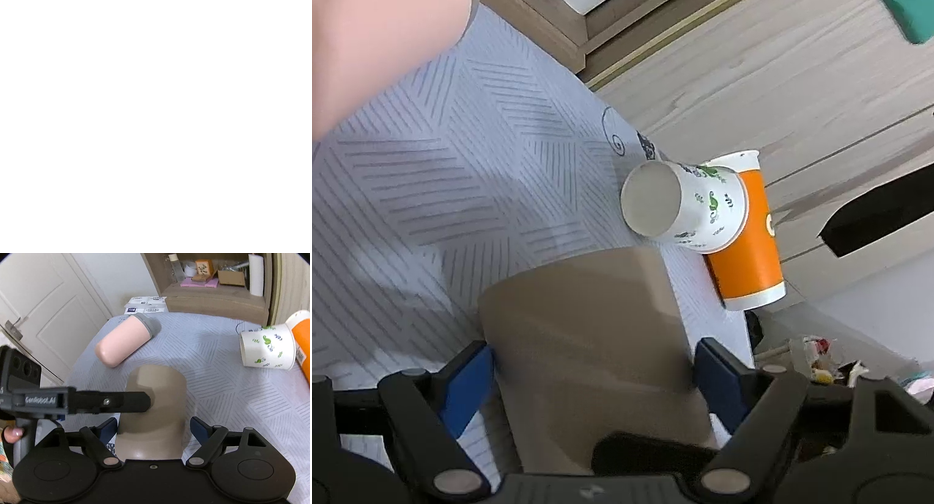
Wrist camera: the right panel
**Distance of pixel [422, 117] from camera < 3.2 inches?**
no

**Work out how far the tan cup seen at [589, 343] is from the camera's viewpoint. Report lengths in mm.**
approximately 136 millimeters

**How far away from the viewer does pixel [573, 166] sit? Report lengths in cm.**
approximately 28.8 centimeters

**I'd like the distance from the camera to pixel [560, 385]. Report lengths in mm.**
approximately 136 millimeters

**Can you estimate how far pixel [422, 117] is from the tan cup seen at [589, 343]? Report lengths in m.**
approximately 0.134 meters

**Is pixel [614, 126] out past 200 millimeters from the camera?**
yes

